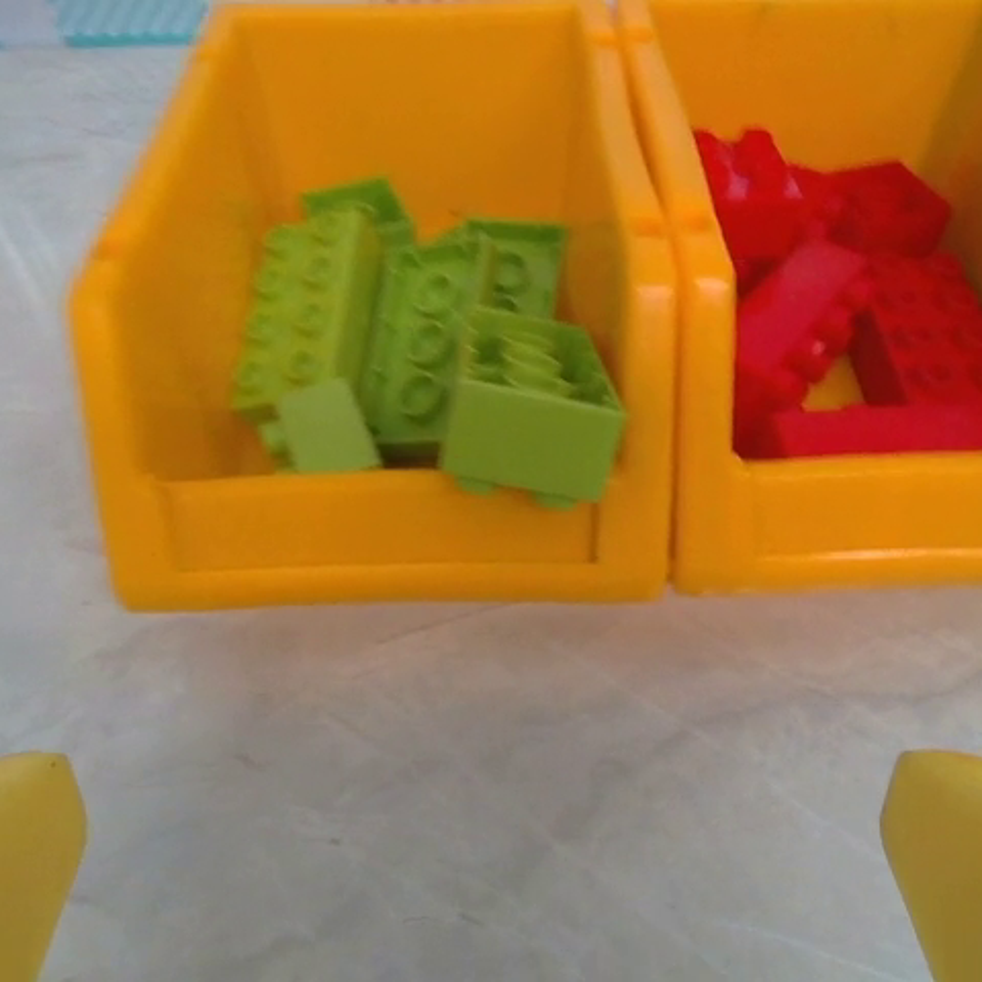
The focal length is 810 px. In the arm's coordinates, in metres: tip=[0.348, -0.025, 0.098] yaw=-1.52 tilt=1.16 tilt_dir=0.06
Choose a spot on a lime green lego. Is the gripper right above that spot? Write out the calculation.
Lime green lego: at (539, 414)
Spot straight below the gripper: (487, 949)
Error right in the image ~ 0.011 m
Error up in the image ~ 0.074 m
Image right, in the arm's axes = (cos(yaw), sin(yaw)) = (cos(-1.52), sin(-1.52)) = (0.051, -0.999)
Image up, in the arm's axes = (-sin(yaw), cos(yaw)) = (0.999, 0.051)
Move = error right * image right + error up * image up = 0.011 * (0.051, -0.999) + 0.074 * (0.999, 0.051) = (0.074, -0.007) m
New position = tip + move = (0.348, -0.025) + (0.074, -0.007) = (0.422, -0.032) m
Length of the move = sqrt(0.074**2 + (-0.007)**2) = 0.074 m
Lined up (within 0.02 m)? 0.074 >= 0.02, so no
